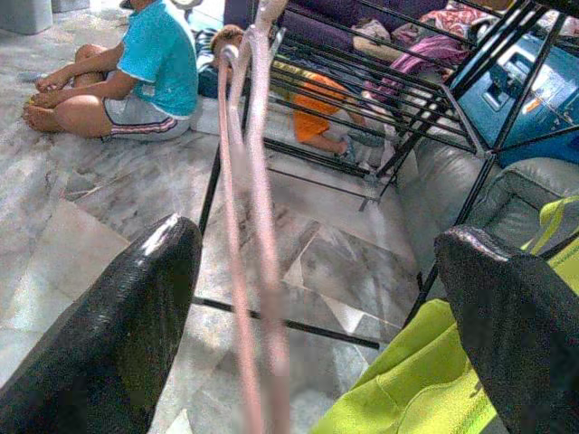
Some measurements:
<question>How far back from the lens is the surface at (548, 354)? Tell me briefly.</question>
<answer>It's about 2.5 inches away.</answer>
<question>In this picture, how far from the camera is the surface at (331, 390)? Tell me briefly.</question>
<answer>Maybe 33.4 inches.</answer>
<question>how far is the surface at (211, 275) from the surface at (548, 354) in real life
Tell me briefly.</question>
<answer>Roughly 37.5 inches in a straight line.</answer>
<question>Give me the depth of the surface at (508, 354). Tell me briefly.</question>
<answer>Looks like 2.9 inches.</answer>
